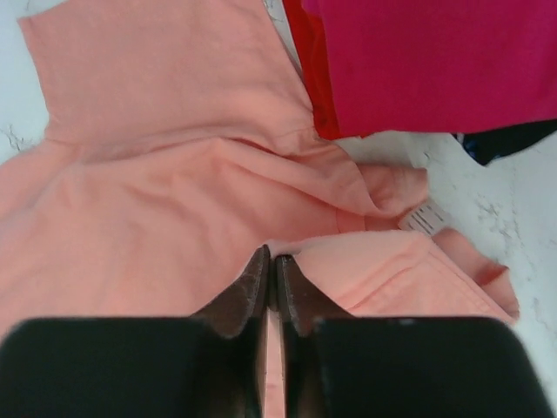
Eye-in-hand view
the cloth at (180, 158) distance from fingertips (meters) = 0.162
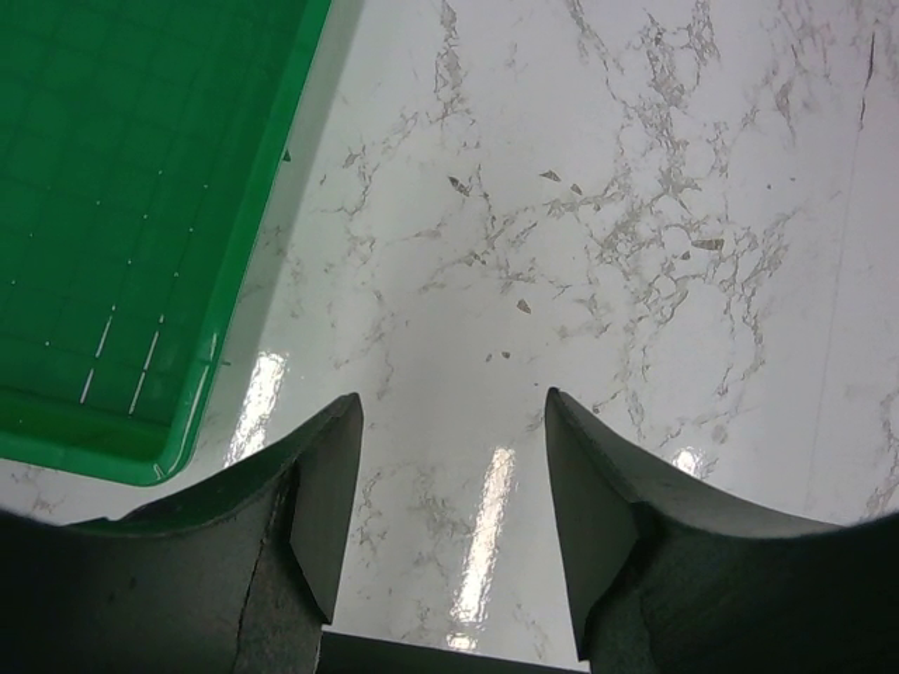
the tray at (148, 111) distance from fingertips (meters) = 0.288
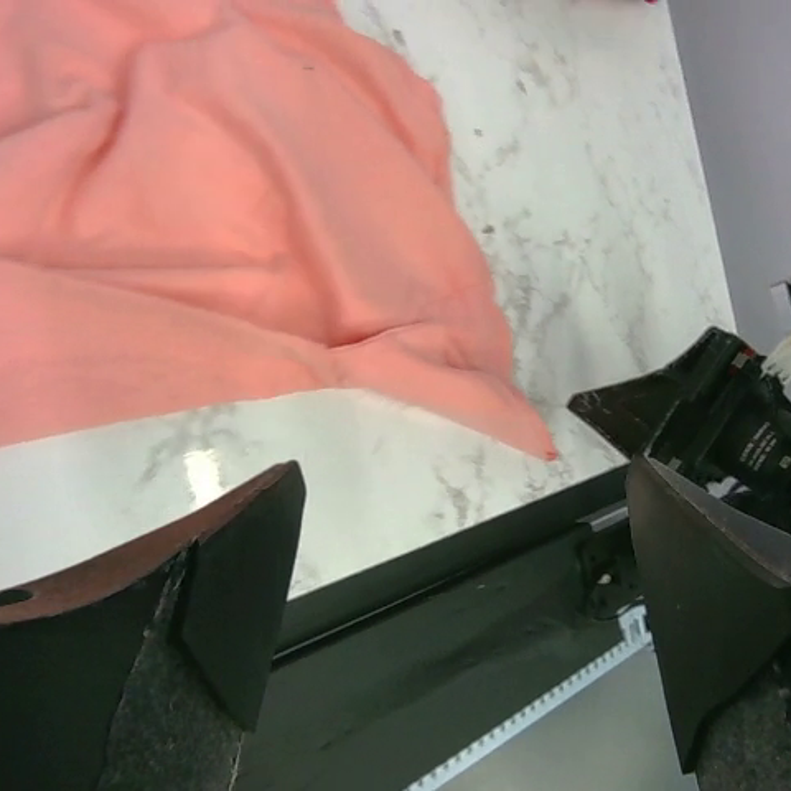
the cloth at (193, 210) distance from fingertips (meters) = 0.322
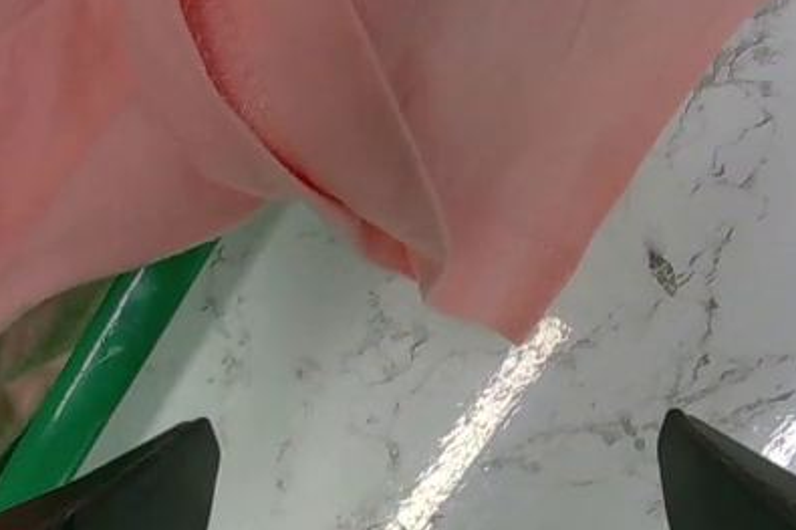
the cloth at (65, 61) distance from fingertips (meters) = 0.124
